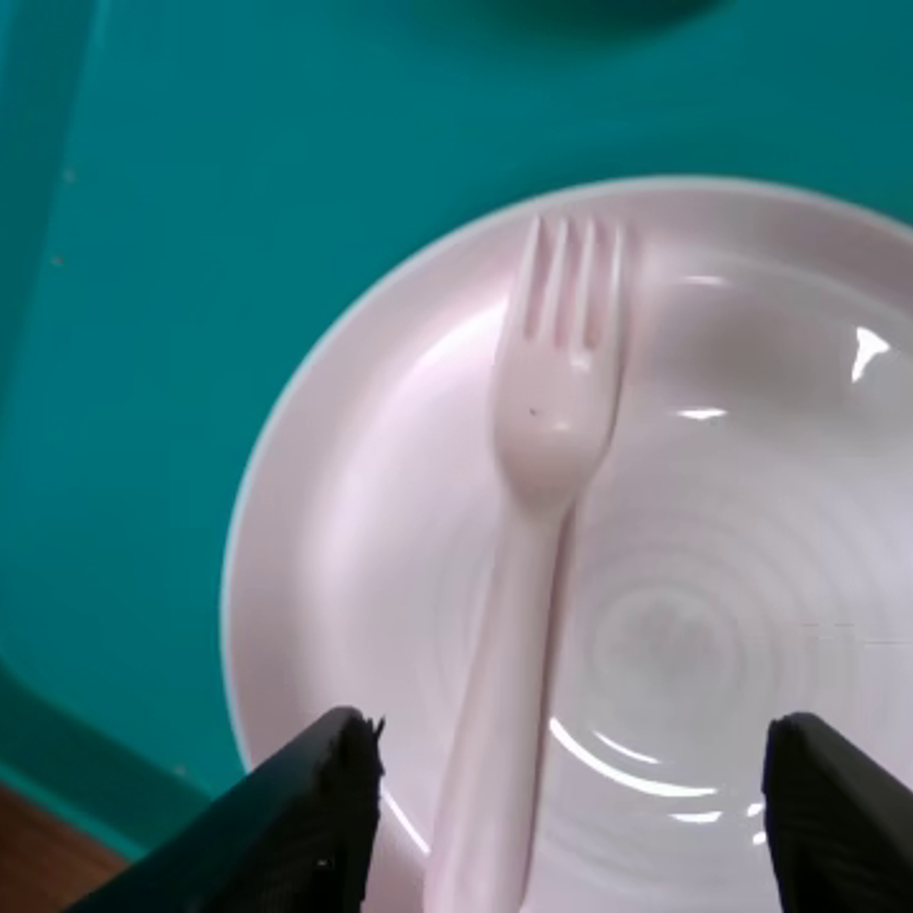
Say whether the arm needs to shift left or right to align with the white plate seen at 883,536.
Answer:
Right.
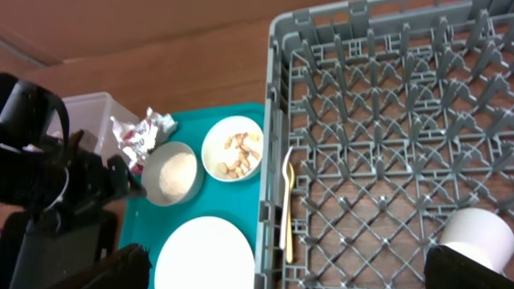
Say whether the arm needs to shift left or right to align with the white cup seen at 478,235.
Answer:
Right.
